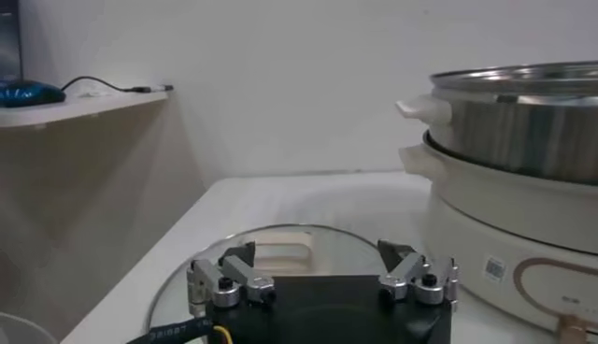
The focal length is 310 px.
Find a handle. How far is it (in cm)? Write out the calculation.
Pixel: (428, 108)
Opposite edges: (398, 109), (450, 109)
Span in the image = 450 − 398 = 52 px
Real span ≈ 5.0 cm
Depth = focal length × real span ÷ span in the image = 310 × 5.0 ÷ 52 = 29.8 cm
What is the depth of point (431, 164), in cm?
32.4
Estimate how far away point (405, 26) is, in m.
0.590
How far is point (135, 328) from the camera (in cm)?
31.7
